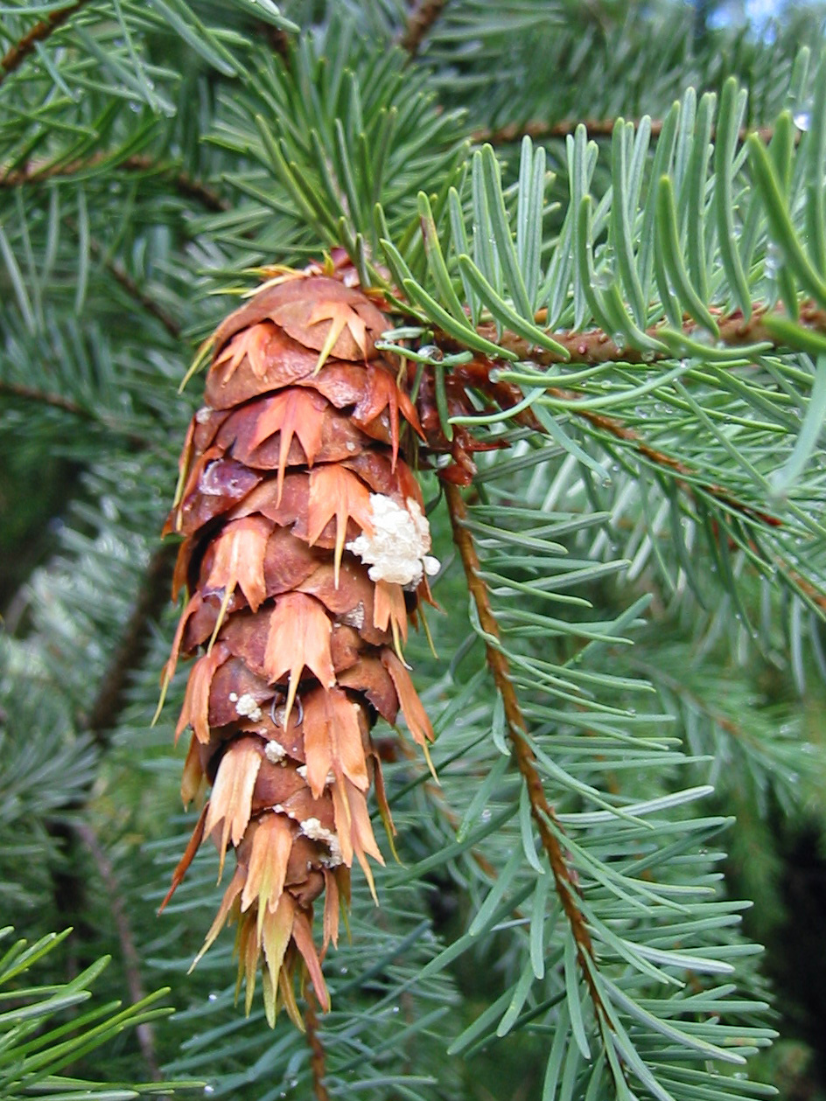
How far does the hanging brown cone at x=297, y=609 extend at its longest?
around 3.3 inches
